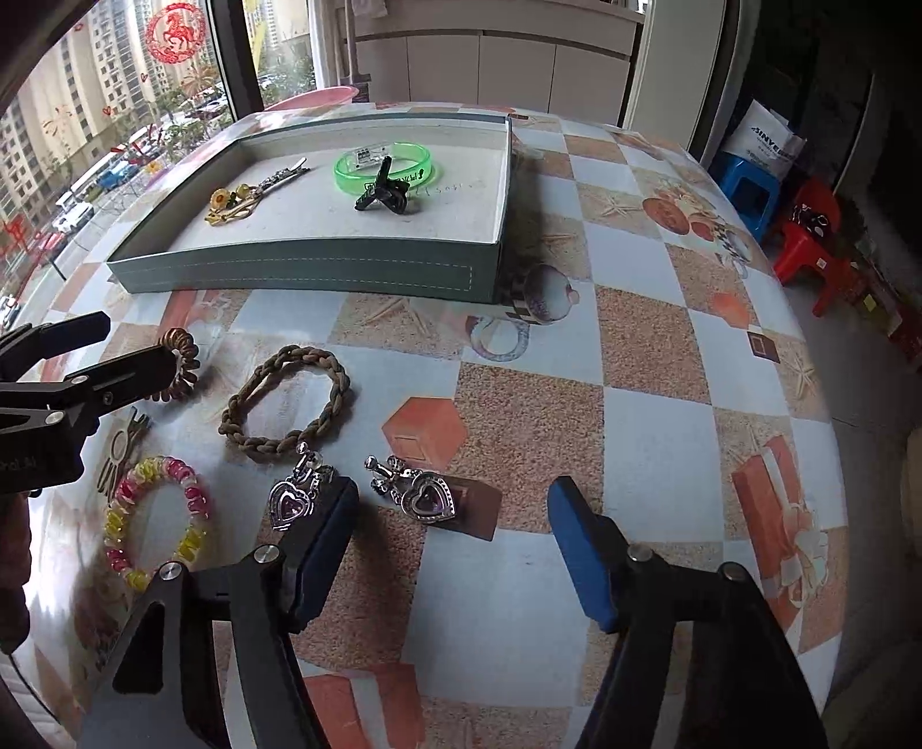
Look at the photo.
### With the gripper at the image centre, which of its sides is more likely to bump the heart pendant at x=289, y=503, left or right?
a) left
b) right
a

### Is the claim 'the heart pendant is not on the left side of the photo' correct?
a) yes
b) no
b

